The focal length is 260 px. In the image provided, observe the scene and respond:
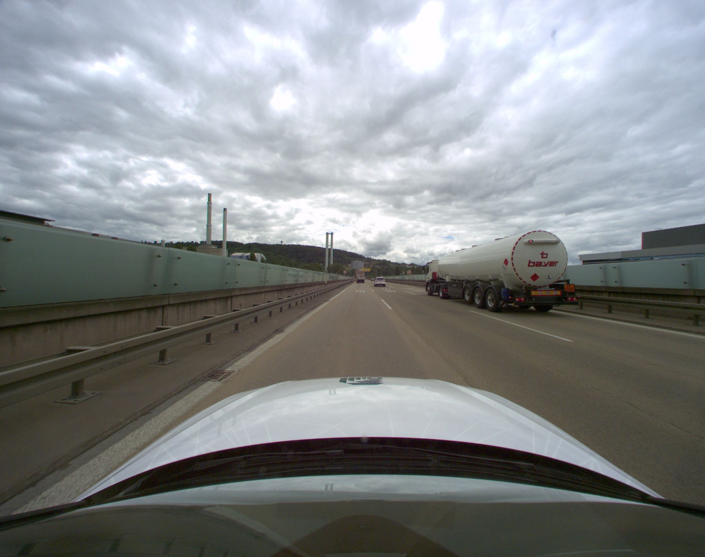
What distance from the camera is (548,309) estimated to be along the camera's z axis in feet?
37.0

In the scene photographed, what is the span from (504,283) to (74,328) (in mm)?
13283

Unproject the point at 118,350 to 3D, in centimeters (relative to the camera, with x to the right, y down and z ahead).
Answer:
(-299, 91, 330)

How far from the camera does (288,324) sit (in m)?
8.92

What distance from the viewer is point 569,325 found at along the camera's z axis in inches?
319

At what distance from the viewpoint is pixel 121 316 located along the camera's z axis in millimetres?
4727

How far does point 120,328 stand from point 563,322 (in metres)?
11.8

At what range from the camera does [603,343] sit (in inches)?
235

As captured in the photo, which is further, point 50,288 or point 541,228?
point 541,228

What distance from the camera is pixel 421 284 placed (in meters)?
41.7

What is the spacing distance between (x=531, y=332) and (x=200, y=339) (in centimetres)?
839

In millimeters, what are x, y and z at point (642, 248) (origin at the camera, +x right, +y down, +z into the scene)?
(62188, -6001, 57505)

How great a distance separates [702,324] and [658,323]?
93cm

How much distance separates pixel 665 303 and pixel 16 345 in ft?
48.7

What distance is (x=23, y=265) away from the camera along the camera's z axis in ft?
11.0

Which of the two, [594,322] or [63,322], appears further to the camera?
[594,322]

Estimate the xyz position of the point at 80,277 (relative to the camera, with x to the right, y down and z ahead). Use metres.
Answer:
(-4.23, 0.00, 4.03)

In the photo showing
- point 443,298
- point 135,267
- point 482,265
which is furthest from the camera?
point 443,298

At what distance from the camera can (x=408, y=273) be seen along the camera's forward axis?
177 ft

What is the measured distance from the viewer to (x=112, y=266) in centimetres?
455

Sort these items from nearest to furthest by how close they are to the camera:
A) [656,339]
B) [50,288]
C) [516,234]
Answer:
1. [50,288]
2. [656,339]
3. [516,234]

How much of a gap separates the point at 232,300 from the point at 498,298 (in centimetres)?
1059
